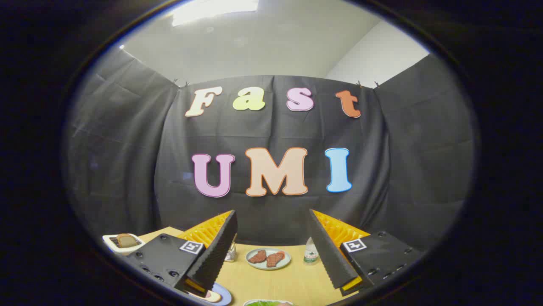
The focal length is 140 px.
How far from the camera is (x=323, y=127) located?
0.783 metres

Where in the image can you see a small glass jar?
[231,253]

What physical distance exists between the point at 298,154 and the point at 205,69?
5.421ft

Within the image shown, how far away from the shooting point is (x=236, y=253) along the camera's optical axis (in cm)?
50.5

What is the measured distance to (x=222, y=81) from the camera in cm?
90.1

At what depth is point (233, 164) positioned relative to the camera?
0.781 m

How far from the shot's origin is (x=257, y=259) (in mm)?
464

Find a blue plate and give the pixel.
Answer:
(222, 291)

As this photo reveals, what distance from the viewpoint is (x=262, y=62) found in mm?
1377

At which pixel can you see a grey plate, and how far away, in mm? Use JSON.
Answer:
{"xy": [268, 258], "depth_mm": 477}

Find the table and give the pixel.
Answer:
(292, 282)

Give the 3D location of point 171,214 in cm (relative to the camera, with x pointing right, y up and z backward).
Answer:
(-74.6, -46.4, -71.1)

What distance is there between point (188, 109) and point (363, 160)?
128.7 cm

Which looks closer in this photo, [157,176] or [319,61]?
[157,176]

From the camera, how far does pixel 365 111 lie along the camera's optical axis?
76.2 cm

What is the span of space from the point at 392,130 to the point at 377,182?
406 millimetres

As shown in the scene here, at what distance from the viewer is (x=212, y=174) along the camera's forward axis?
2.567 ft

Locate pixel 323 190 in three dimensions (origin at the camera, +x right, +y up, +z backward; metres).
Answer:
(0.276, -0.205, -0.734)

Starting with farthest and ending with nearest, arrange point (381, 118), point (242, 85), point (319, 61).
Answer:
point (319, 61), point (242, 85), point (381, 118)

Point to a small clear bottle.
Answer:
(311, 250)

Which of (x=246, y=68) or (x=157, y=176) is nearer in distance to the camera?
(x=157, y=176)

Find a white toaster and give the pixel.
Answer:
(119, 244)

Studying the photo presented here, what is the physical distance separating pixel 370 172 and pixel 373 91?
2.441 feet
